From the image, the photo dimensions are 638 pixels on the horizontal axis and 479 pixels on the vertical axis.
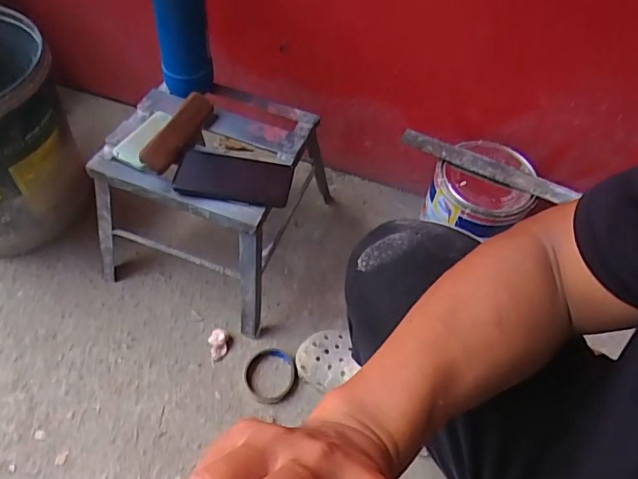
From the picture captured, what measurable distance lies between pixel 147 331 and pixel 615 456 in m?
0.72

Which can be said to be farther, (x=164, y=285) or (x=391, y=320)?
(x=164, y=285)

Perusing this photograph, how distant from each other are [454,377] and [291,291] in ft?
2.04

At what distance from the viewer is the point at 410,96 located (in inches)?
37.87

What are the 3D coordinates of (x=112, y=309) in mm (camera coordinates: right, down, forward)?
(-358, 121, 855)

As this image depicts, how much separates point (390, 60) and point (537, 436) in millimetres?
647

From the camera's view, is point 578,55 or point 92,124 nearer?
point 578,55

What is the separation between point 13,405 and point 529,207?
2.794 ft

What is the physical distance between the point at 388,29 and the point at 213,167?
343mm

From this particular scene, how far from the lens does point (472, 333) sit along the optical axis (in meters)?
0.31

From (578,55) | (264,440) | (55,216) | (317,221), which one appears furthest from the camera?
(317,221)

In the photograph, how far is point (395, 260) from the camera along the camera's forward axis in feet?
1.30

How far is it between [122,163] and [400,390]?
574 mm

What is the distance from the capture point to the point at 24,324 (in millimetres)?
817

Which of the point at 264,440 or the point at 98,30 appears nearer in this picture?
the point at 264,440

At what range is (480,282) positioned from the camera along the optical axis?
0.33 m

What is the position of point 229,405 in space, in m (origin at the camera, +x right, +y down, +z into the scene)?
(-0.141, 0.263, 0.780)

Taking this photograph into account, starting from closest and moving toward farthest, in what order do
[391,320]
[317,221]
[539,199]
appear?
[391,320]
[539,199]
[317,221]

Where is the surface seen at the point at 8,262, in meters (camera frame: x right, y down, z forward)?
(-0.558, 0.041, 0.880)

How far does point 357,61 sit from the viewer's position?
2.686 ft

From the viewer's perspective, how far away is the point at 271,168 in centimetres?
71.0

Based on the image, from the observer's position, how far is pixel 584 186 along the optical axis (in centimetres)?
86.9

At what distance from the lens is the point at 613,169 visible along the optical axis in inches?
32.50
